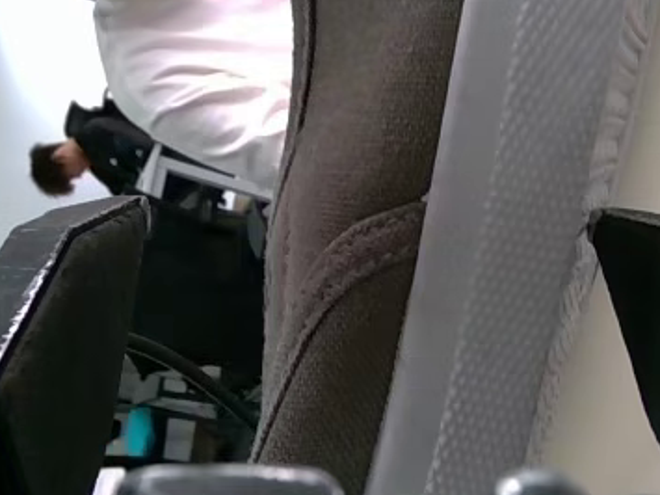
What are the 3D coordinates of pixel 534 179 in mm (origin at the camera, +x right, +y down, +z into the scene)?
(27, -9, 96)

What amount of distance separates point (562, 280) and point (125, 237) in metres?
0.056

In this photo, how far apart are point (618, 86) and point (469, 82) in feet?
0.062

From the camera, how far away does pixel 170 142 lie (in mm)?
889

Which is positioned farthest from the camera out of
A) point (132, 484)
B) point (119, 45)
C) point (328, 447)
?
point (119, 45)

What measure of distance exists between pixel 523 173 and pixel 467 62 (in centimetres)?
1.7

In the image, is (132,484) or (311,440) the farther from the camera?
(311,440)

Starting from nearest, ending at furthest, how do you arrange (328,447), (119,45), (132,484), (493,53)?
(132,484)
(493,53)
(328,447)
(119,45)

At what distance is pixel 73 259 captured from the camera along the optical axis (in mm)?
74

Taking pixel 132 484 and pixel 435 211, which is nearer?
pixel 132 484

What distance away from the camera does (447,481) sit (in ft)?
0.341

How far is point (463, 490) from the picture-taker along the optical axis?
104 mm

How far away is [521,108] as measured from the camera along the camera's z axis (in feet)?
0.311

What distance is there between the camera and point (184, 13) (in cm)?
91.0

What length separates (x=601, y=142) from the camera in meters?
0.096

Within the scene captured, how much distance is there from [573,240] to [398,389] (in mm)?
32

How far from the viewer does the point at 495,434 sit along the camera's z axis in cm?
10.2

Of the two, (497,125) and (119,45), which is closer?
(497,125)

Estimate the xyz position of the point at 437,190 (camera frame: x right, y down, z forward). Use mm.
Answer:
(15, -8, 102)

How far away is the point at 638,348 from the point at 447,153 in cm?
3.4

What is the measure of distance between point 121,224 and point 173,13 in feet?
2.913

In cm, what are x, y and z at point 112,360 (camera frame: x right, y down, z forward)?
(-2.5, 1.3, 8.6)

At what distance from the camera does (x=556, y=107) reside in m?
0.094
